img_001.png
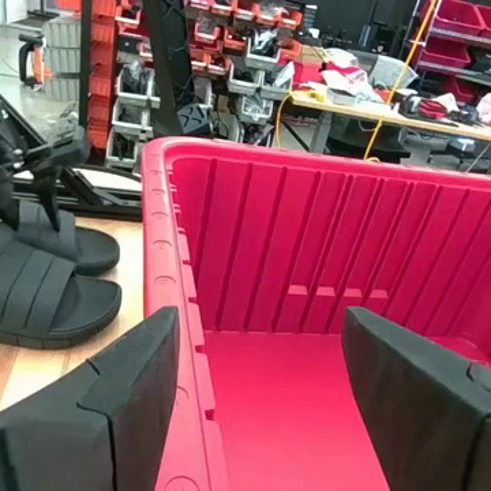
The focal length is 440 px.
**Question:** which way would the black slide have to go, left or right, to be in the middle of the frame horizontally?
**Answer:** Right

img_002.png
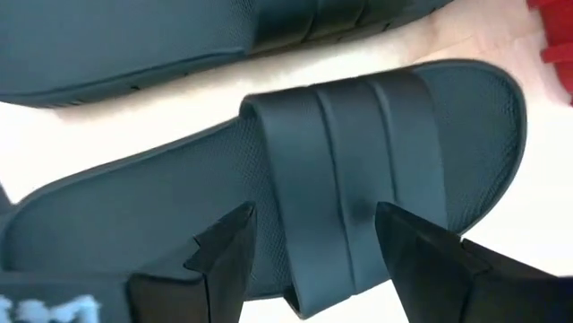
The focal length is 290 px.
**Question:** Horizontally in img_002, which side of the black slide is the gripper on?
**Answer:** Left

